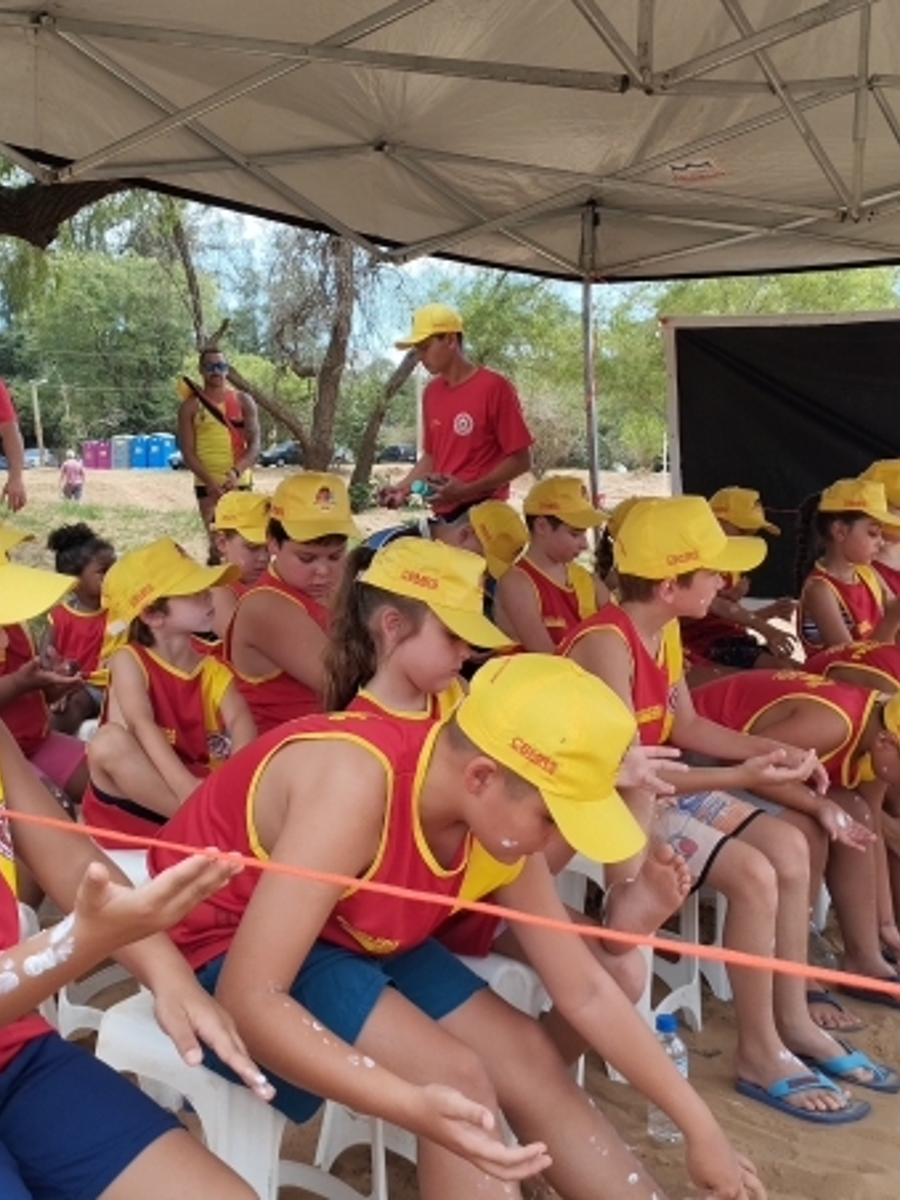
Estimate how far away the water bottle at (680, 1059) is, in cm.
279.4
